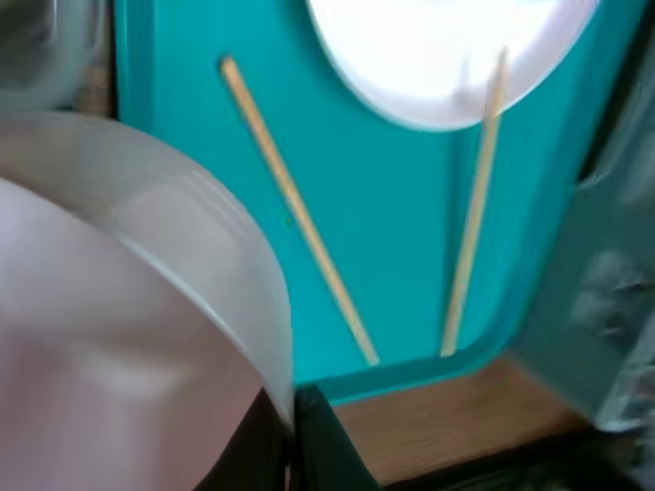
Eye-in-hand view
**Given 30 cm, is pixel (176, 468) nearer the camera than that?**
Yes

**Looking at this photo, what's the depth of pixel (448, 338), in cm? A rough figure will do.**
The depth of pixel (448, 338) is 36 cm.

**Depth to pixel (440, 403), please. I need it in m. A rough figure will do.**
The distance from the camera to pixel (440, 403) is 0.42 m.

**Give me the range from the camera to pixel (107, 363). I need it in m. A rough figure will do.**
Pixel (107, 363) is at a depth of 0.14 m.

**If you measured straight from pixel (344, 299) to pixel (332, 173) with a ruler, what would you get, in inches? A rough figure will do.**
Straight-line distance, pixel (344, 299) to pixel (332, 173): 4 in.

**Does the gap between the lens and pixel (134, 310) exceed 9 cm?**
Yes

